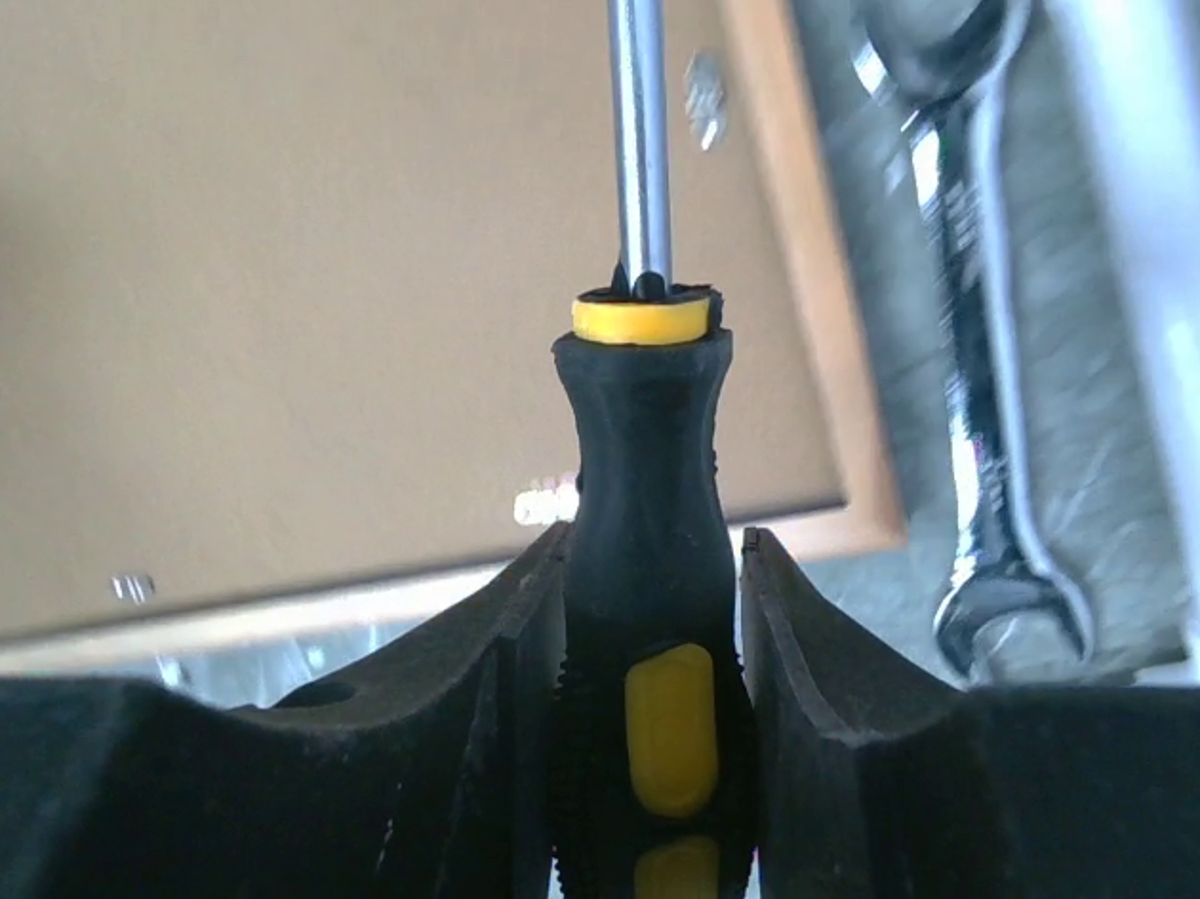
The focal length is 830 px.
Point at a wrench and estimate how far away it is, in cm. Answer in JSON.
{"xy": [940, 75], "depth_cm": 21.8}
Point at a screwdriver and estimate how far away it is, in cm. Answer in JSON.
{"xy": [648, 789], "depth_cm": 10.6}
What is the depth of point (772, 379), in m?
0.260
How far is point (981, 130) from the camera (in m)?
0.221
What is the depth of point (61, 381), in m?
0.316
